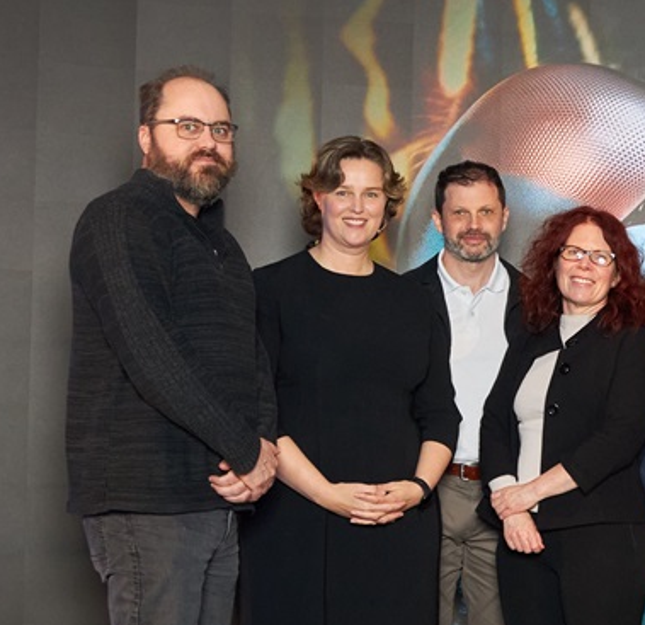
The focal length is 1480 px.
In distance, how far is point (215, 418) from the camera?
8.16ft

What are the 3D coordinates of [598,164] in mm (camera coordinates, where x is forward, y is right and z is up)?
(3675, 685, 368)

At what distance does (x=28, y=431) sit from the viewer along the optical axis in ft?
11.1

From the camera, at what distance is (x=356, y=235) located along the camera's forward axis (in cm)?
288

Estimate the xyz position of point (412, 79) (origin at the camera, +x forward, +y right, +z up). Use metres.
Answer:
(3.65, 0.22, 0.57)

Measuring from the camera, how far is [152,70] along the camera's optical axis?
11.6ft

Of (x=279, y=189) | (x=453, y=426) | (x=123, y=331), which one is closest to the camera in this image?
(x=123, y=331)

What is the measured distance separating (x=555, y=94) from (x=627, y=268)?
2.77ft

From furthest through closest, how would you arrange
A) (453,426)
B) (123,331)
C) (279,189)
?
(279,189)
(453,426)
(123,331)

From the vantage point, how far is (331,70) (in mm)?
3617

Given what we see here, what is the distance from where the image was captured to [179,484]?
250 cm

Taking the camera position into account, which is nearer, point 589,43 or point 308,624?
point 308,624

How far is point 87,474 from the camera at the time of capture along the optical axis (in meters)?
2.52

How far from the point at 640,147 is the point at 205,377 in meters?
1.56

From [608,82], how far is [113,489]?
1.82m

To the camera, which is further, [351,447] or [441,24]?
[441,24]

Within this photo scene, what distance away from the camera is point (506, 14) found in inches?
145

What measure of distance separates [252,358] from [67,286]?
89 centimetres

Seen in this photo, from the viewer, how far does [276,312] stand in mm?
2895

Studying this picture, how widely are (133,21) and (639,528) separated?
1654mm

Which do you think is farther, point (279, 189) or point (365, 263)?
point (279, 189)

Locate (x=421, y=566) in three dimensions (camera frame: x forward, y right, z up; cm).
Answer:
(282, 19, -49)

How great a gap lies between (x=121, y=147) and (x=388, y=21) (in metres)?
0.72
